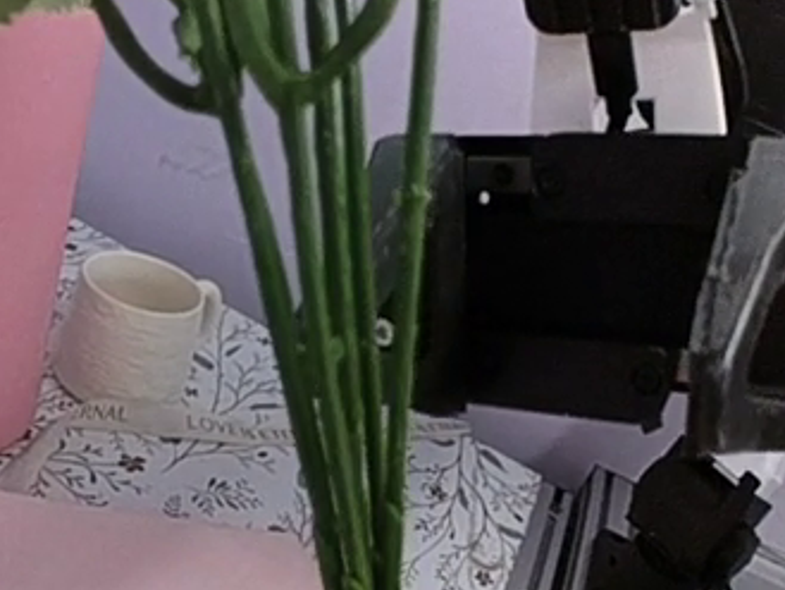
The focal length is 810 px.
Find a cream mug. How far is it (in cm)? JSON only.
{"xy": [141, 314], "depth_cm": 51.8}
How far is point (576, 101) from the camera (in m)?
0.20
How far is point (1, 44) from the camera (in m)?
0.35
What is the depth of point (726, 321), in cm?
11.0
